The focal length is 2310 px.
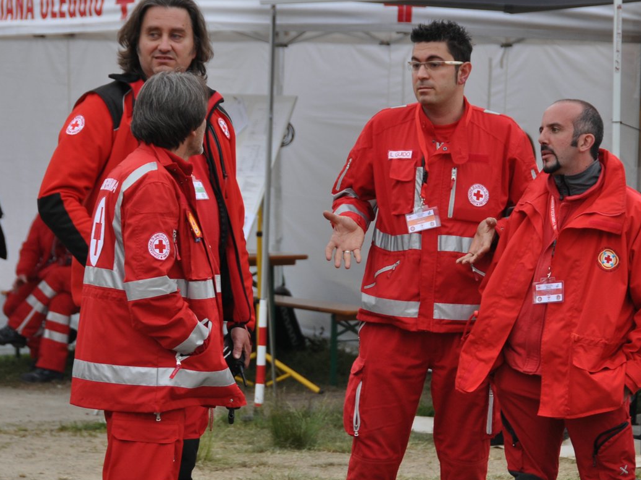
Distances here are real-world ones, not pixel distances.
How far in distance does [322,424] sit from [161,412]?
9.00 meters

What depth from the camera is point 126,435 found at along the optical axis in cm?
704

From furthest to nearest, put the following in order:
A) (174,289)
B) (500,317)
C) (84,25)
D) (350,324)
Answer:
(350,324) → (84,25) → (500,317) → (174,289)

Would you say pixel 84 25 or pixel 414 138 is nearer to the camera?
pixel 414 138

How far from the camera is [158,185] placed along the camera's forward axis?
6.98 metres

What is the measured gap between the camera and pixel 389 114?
362 inches

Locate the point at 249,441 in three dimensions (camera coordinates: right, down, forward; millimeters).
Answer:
(-467, 1318, 15126)

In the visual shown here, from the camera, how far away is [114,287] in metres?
7.08

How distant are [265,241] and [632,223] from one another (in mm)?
8843

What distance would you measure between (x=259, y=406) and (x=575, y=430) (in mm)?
8629

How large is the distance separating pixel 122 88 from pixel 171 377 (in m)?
1.59

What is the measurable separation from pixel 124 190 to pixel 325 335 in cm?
1737

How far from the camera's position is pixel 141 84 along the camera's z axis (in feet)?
27.5

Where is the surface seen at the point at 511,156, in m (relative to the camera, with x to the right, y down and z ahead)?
(0.74, -0.32, 8.93)

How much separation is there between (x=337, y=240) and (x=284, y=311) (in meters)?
13.0

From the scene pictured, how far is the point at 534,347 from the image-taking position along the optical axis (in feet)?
26.7

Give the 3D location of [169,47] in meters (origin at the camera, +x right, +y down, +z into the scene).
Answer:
(-0.54, -0.69, 8.35)

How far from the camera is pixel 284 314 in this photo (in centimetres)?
2186

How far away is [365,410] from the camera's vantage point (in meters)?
8.68

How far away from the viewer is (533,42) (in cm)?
2223

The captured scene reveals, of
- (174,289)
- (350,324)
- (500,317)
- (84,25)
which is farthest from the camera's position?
(350,324)

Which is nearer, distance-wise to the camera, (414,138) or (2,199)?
(414,138)

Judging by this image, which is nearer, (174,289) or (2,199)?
(174,289)
